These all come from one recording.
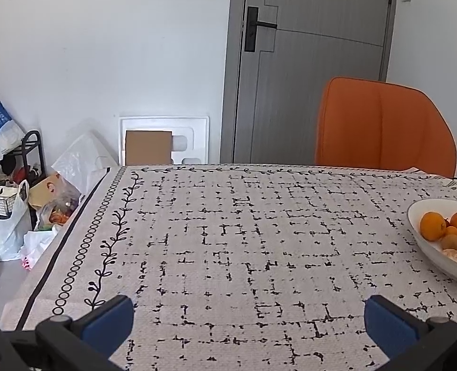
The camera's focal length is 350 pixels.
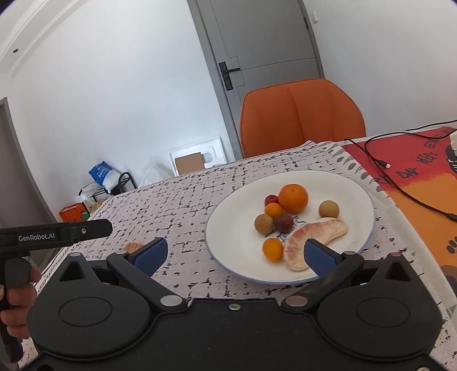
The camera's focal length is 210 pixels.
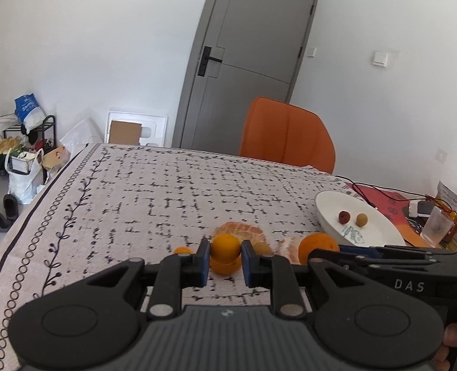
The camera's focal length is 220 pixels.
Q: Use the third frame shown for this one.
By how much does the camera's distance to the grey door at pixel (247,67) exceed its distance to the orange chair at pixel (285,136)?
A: approx. 0.65 m
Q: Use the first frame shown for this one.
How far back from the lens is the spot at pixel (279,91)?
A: approx. 1.75 m
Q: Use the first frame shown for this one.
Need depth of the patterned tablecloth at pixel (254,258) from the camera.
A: approx. 0.37 m
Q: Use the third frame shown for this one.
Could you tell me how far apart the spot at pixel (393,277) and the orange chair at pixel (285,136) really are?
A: approx. 0.83 m
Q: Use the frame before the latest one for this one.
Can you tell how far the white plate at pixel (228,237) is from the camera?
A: approx. 0.26 m
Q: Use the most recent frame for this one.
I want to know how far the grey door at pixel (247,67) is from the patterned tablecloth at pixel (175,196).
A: approx. 1.52 m
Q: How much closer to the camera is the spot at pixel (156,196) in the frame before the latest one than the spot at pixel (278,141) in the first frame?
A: 1.36 m
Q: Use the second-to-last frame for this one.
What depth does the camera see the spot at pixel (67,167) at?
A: approx. 1.82 m
